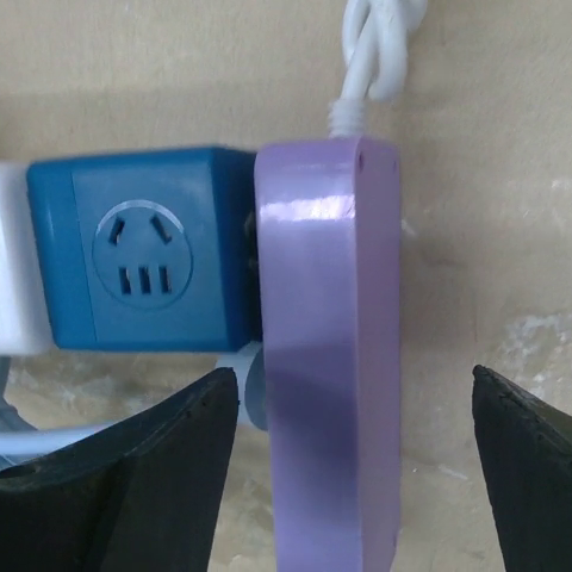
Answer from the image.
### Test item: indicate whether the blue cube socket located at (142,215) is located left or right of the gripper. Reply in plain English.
In the photo, the blue cube socket located at (142,215) is found to the left of the gripper.

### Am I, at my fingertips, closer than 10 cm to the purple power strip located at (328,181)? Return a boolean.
True

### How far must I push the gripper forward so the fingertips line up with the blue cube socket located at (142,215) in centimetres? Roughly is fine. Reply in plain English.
Along the gripper's pointing direction, the blue cube socket located at (142,215) lies ahead of the fingertips by 3 cm.

